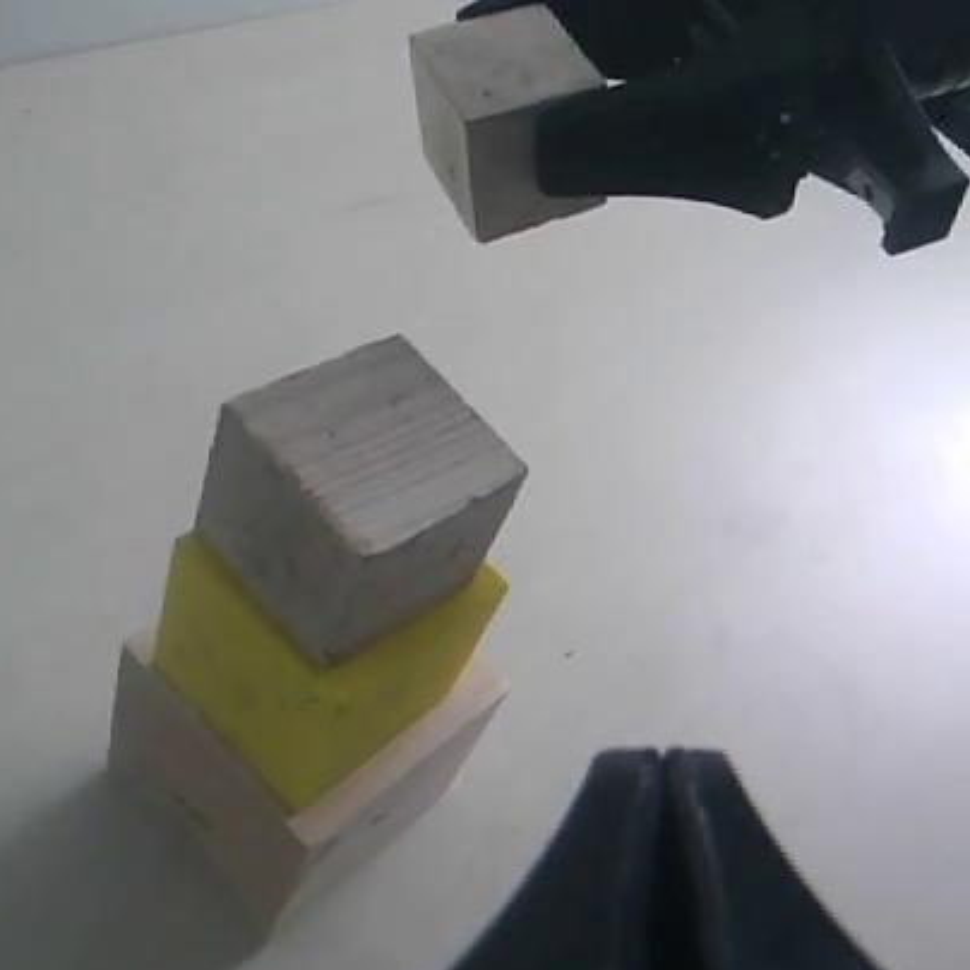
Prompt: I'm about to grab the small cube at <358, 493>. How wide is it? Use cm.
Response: roughly 6.7 cm

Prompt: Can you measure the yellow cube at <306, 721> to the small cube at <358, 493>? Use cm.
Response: roughly 6.8 cm

